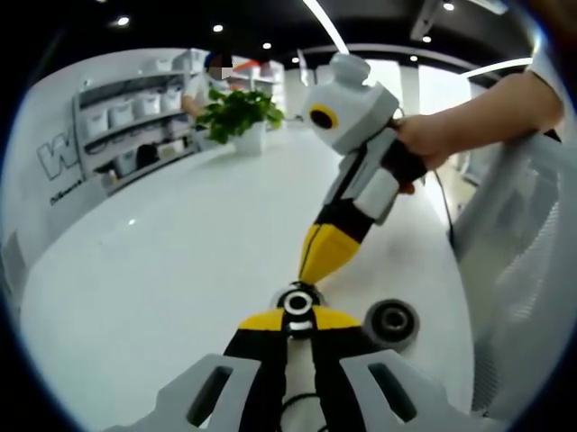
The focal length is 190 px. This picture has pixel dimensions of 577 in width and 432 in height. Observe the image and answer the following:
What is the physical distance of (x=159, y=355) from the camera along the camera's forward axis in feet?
0.323

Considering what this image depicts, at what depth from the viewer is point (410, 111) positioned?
357.2 cm

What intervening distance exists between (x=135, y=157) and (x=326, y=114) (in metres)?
2.307

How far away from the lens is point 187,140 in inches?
91.96

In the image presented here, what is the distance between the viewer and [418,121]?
0.427 ft

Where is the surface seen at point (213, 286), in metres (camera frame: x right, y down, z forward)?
(-0.080, 0.065, 0.169)

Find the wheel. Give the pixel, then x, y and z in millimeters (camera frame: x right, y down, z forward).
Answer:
(297, 301), at (2, 57, 126)

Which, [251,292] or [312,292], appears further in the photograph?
[251,292]

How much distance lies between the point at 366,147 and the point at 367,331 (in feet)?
0.479

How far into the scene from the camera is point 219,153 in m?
0.898

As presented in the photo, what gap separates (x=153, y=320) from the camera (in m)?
0.128

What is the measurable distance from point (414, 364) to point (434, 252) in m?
0.135

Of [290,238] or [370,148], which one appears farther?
[290,238]

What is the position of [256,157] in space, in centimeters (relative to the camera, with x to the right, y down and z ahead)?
(-13.8, -22.8, 65.6)

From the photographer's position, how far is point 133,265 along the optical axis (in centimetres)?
19.6

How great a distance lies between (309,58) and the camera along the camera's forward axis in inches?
148.15

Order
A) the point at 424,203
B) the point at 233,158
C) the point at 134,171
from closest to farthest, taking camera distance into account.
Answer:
the point at 424,203, the point at 233,158, the point at 134,171

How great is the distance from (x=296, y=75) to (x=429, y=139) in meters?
5.306
